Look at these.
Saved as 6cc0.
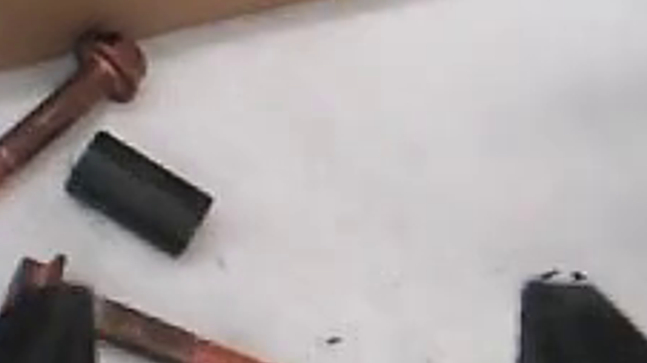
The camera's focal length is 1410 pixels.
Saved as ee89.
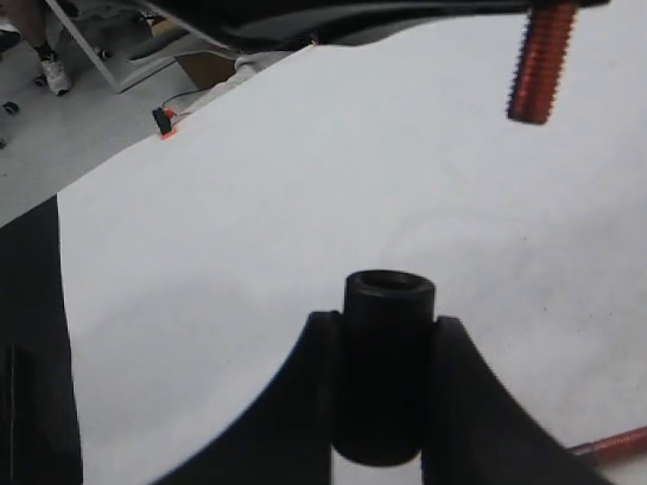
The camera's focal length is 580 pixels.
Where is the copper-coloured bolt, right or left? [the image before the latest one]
Left
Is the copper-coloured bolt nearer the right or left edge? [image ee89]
Right
